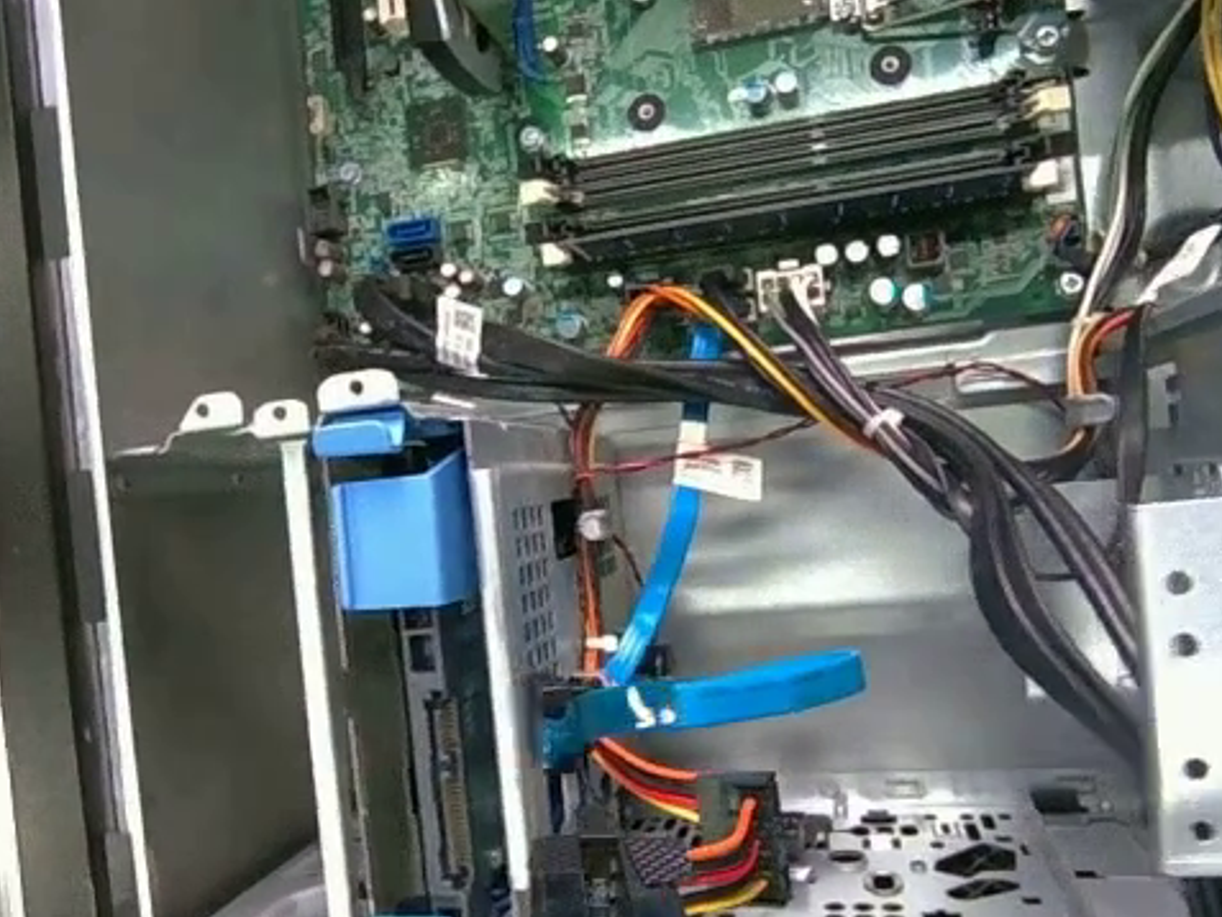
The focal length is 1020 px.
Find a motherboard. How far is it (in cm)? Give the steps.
Pixel: (598, 83)
Opposite edges: (308, 107), (1072, 107)
Size in pixels = 1072 - 308 = 764 px
Real size ≈ 24.2 cm
Depth = focal length * real size / size in pixels = 1020 * 24.2 / 764 = 32.3 cm
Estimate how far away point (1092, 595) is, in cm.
21.4
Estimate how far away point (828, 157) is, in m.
0.30
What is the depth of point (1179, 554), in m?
0.16
